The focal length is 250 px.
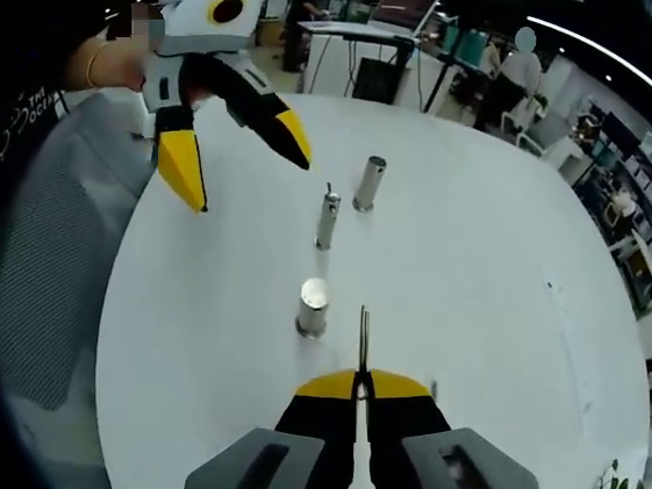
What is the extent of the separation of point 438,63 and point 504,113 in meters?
0.861

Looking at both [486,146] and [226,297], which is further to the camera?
[486,146]

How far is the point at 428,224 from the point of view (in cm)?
28.5

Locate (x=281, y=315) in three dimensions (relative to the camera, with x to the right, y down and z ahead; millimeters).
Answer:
(-38, 59, 199)

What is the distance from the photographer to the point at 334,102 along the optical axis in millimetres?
465

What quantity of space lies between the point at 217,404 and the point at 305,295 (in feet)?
0.387

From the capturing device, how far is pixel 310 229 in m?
0.255

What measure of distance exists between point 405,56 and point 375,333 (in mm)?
801

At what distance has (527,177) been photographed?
1.501 feet

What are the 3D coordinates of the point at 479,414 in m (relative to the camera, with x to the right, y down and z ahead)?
(0.141, 0.159, 0.156)

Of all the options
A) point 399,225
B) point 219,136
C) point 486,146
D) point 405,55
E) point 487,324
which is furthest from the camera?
point 405,55

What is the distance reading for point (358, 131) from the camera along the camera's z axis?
396 millimetres

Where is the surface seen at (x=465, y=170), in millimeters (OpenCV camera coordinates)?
(253, -143, 387)

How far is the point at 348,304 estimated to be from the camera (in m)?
0.212

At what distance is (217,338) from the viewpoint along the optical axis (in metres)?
0.179

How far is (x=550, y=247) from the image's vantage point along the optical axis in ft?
1.024

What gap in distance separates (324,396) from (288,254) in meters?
0.167

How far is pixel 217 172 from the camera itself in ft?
0.958

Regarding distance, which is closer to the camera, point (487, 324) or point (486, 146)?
point (487, 324)

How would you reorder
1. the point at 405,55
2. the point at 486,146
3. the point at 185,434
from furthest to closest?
1. the point at 405,55
2. the point at 486,146
3. the point at 185,434

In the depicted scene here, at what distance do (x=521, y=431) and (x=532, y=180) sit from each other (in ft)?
1.950

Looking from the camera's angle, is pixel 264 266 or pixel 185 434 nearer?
pixel 185 434

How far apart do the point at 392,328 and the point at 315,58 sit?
1940mm
